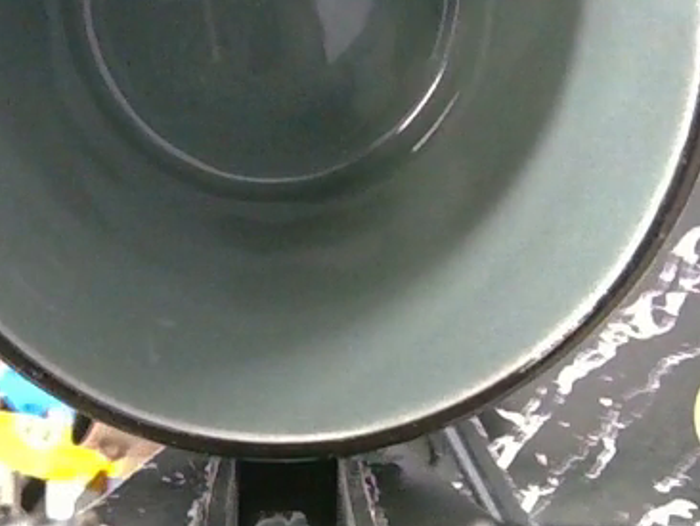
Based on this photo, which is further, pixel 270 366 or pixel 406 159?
pixel 406 159

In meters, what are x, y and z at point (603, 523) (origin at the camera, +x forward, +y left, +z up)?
(0.430, -0.144, -0.148)

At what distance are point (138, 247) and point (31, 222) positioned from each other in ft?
0.066

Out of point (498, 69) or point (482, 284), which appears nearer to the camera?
point (482, 284)

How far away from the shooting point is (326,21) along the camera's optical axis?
0.148 m

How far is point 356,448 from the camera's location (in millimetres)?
94

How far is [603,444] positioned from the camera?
1.481 ft

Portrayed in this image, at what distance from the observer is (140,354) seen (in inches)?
3.89

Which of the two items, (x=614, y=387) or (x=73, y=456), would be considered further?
(x=73, y=456)

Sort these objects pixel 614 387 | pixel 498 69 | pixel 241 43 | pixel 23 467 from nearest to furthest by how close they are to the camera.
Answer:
pixel 498 69, pixel 241 43, pixel 614 387, pixel 23 467

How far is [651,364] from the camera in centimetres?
45.1

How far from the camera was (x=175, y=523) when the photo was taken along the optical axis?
2.94 inches

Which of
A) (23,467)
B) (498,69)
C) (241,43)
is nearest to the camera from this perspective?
(498,69)

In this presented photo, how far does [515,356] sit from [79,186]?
2.75 inches

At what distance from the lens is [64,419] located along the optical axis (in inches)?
33.55

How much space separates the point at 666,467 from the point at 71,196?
395 mm

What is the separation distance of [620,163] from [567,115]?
1.5 cm

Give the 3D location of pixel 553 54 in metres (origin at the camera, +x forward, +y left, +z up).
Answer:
(0.110, -0.029, 0.030)

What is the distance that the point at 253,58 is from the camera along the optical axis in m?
0.148

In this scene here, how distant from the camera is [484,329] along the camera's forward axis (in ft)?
0.323

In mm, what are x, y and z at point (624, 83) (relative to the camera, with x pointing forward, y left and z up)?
(94, -33, 22)

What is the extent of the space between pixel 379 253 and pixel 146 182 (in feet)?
0.142

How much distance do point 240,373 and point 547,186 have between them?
4.9cm
